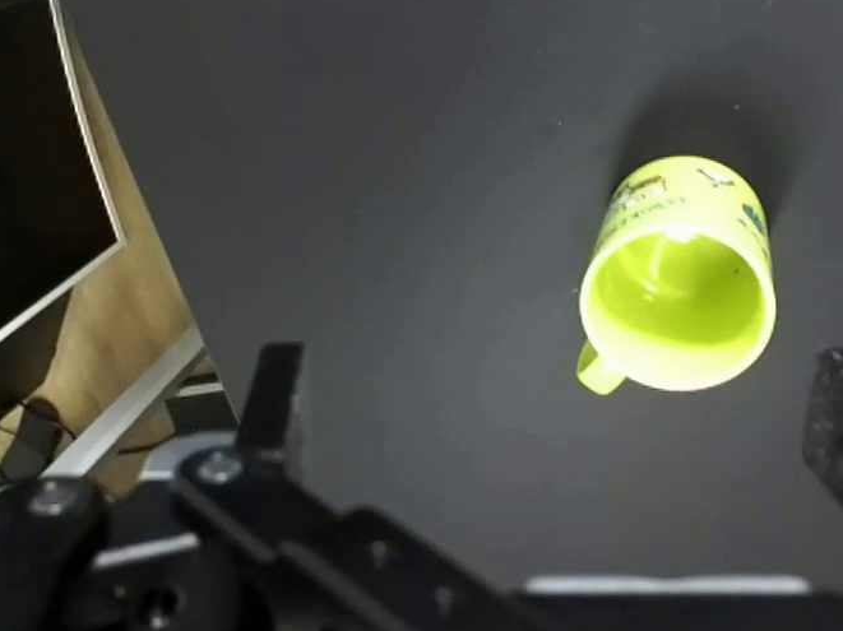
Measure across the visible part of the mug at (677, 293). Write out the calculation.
Physical size ~ 12.3 cm
Edge pixels: (677, 157), (677, 391)
Size in the image = 391 - 157 = 234 px
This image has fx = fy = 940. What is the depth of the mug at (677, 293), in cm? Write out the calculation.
Depth = focal length * physical size / size in the image = 940 * 12.3 / 234 = 49.4 cm
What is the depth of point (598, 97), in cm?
49.9
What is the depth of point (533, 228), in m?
0.545
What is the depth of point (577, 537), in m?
0.633
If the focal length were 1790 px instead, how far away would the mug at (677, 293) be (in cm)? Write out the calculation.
Depth = focal length * physical size / size in the image = 1790 * 12.3 / 234 = 94.1 cm
